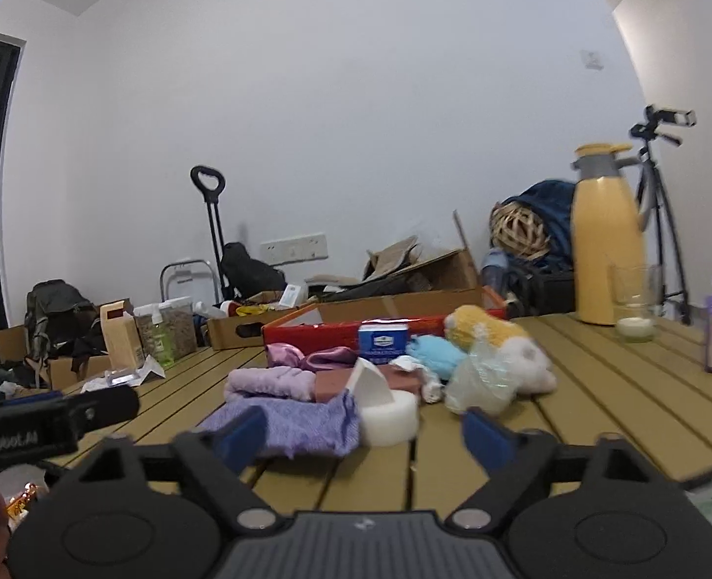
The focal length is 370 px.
Please report the distance between the lens and point 133,102. Reply in plain English.
The depth of point 133,102 is 53.1 inches.
Give me the depth of point 325,283. Reply in plain English.
The range from the camera to point 325,283 is 34.5 inches.
If you stretched a string from point 498,404 straight to point 321,465, how long would it be? Reply in plain English.
Measured in 3D, the distance from point 498,404 to point 321,465 is 5.9 inches.
Tell me how far into the scene point 498,404 sits, measured from the camera. Reply in plain English.
The picture puts point 498,404 at a depth of 10.7 inches.
Please determine how far apart point 408,42 and point 463,193 are. Reply in plain English.
The straight-line distance between point 408,42 and point 463,193 is 24.9 inches.
Are the camera and point 321,465 more than 21 inches apart?
Nope.
From the camera's point of view, is point 408,42 more than 100 inches away?
Nope.
Between point 133,102 and point 570,324, how far is it? Reply in plain English.
Measured in 3D, the distance from point 570,324 to point 133,102 is 75.0 inches.
